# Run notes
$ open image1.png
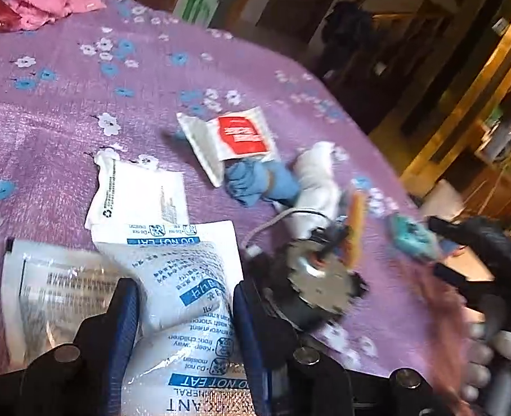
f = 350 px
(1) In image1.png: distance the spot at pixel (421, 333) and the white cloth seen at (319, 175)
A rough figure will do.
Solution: About 8 inches
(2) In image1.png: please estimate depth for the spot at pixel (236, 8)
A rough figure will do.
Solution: About 46 inches
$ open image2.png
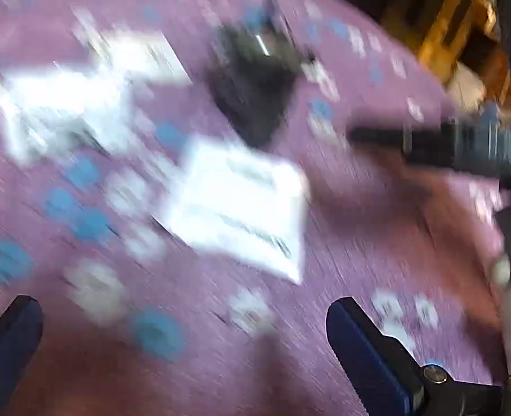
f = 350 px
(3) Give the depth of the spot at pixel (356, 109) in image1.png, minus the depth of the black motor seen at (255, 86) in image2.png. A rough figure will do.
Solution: 106 inches
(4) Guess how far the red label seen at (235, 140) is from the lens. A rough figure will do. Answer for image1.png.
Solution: About 12 inches
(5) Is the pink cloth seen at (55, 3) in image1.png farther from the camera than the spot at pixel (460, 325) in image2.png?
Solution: Yes
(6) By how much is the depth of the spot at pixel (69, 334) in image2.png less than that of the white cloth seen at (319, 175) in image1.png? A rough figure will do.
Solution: 9 inches
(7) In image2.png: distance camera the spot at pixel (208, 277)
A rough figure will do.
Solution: About 6 inches
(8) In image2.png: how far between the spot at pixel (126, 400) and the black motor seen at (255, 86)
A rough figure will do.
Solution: About 8 inches
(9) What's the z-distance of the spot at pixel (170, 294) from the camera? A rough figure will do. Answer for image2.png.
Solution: About 6 inches
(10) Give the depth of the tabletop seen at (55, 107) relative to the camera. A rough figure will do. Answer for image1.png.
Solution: About 10 inches
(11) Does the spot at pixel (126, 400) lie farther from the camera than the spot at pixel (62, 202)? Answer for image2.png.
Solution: No
